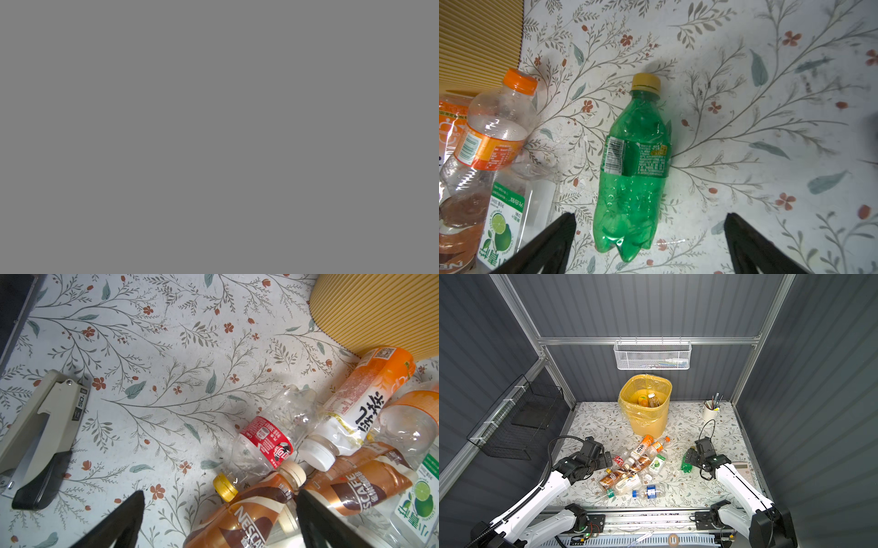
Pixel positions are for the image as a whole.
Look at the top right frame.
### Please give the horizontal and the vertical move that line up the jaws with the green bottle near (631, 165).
Left by 0.016 meters, up by 0.001 meters.

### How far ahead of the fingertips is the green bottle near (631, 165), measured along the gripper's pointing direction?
0.049 meters.

